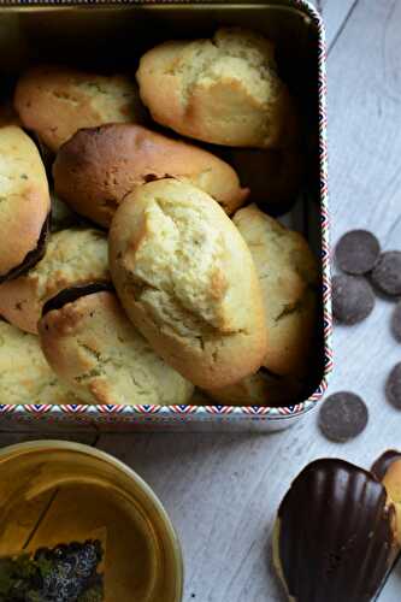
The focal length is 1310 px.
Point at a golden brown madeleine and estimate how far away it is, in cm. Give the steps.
Pixel: (189, 283)
Edge pixels: (141, 187), (237, 379)
Span in pixels = sqrt((237 - 141)**2 + (379 - 187)**2) = 215 px
True span ~ 7.2 cm
Depth = focal length * true span / span in pixels = 1310 * 7.2 / 215 = 43.9 cm
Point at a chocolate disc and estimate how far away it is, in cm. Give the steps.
Pixel: (342, 417)
Edge pixels: (326, 436), (359, 397)
Span in pixels = sqrt((359 - 326)**2 + (436 - 397)**2) = 51 px
True span ~ 2.0 cm
Depth = focal length * true span / span in pixels = 1310 * 2.0 / 51 = 51.4 cm
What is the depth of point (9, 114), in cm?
50.4
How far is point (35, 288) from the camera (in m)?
0.47
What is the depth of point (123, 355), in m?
0.46
